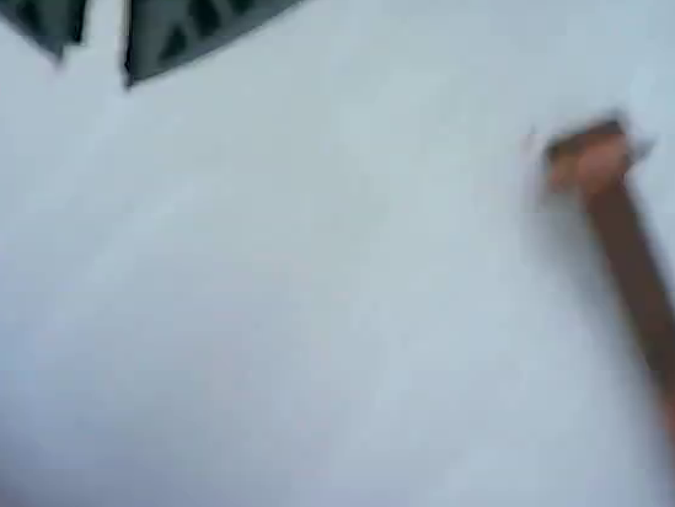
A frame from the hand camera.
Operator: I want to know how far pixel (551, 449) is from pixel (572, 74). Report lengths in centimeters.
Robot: About 16.6 cm.
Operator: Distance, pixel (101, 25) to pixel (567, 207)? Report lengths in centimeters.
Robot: About 20.9 cm.
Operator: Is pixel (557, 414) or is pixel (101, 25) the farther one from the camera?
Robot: Pixel (557, 414).
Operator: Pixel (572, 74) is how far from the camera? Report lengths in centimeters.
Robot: About 24.0 cm.
